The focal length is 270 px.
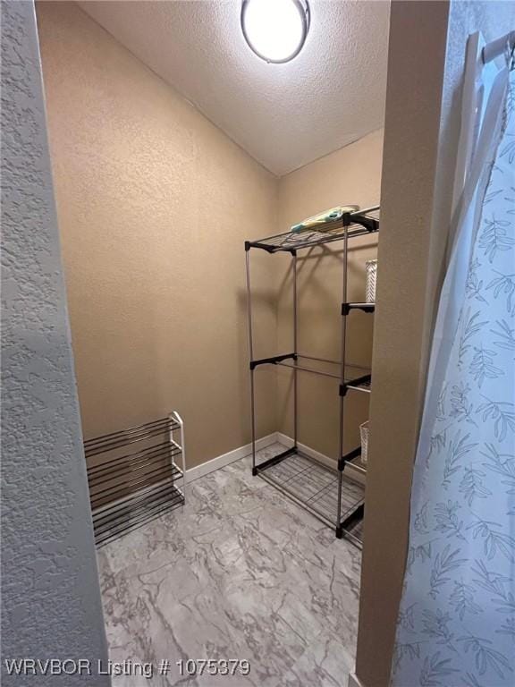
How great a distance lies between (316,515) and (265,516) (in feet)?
0.92

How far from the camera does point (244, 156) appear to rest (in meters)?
1.79

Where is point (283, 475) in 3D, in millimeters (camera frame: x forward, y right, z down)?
(1867, 181, 903)

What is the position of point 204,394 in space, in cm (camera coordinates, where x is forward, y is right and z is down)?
(180, -35, 34)

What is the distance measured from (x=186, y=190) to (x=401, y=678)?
203cm

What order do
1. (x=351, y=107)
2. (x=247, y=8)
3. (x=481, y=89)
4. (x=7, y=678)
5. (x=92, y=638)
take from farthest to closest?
(x=351, y=107), (x=247, y=8), (x=481, y=89), (x=92, y=638), (x=7, y=678)

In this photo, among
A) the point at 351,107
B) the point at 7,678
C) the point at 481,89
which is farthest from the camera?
the point at 351,107

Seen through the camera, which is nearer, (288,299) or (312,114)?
(312,114)

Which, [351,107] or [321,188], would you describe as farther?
[321,188]

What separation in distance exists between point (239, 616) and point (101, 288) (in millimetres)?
1536

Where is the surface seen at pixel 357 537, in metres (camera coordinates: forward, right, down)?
(1.38, 0.51, 0.98)

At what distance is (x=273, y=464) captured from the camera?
1.98 meters

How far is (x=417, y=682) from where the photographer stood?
0.59m

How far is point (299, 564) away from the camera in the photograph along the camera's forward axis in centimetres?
124

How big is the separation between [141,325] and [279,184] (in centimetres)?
140

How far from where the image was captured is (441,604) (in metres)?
0.56

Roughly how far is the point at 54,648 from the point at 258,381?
1.78 m

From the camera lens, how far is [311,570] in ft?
3.98

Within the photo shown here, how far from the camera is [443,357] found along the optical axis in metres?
0.52

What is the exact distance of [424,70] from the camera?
1.67 feet

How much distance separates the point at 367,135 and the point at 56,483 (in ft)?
6.24

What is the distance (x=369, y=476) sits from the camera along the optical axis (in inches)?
27.3

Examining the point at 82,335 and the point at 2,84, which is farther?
the point at 82,335
